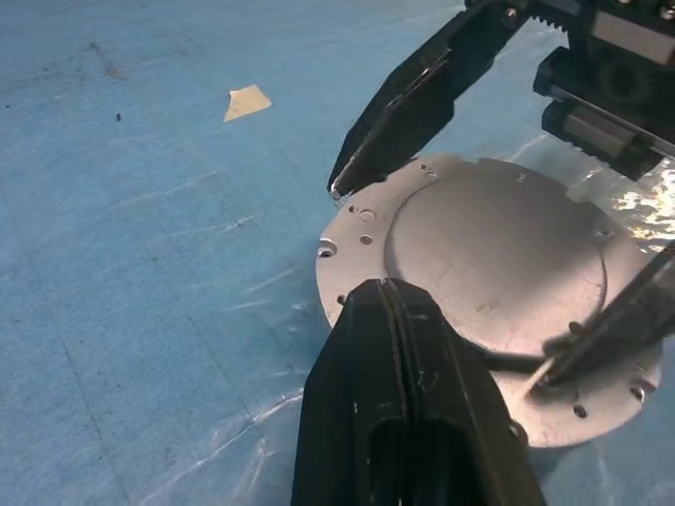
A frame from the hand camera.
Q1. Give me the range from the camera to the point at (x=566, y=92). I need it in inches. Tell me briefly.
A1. About 5.0 in.

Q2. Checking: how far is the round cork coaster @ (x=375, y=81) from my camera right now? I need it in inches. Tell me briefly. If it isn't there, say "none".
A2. none

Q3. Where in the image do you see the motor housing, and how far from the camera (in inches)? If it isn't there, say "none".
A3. (x=363, y=228), 4.8 in

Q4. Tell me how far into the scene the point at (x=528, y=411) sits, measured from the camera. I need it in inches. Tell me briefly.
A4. Estimated at 3.7 in.

